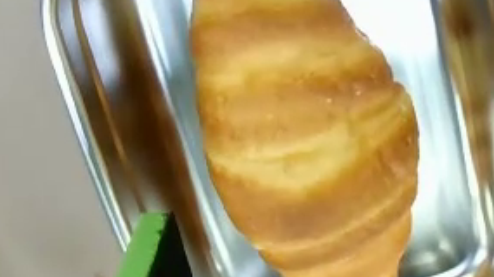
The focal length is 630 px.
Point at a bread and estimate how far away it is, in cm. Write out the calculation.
Location: (304, 111)
Edges: (204, 150), (415, 116)
Size in pixels = √((415 - 204)² + (150 - 116)²) = 214 px
True size ≈ 6.2 cm
Distance from the camera = focal length · true size / size in pixels = 630 · 6.2 / 214 = 18.3 cm
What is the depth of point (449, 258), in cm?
24.3
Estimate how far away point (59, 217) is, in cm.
23.3
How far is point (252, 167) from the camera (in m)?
0.17
